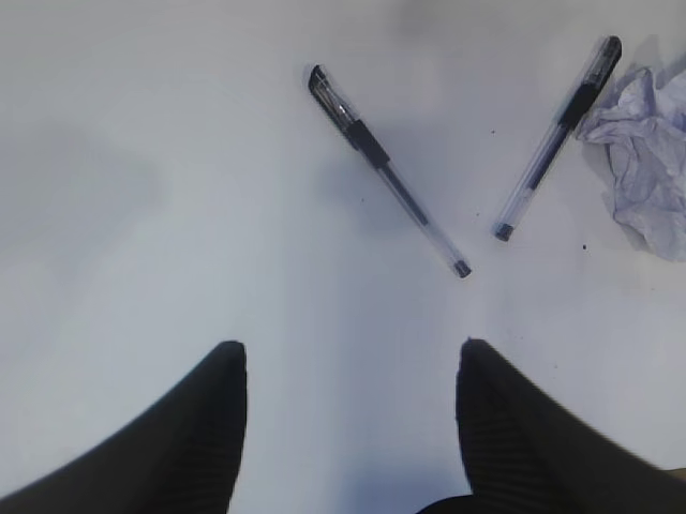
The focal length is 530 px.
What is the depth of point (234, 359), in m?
0.106
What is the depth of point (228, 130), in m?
0.302
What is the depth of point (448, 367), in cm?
31.9
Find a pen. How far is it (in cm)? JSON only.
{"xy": [337, 107], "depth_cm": 30.9}
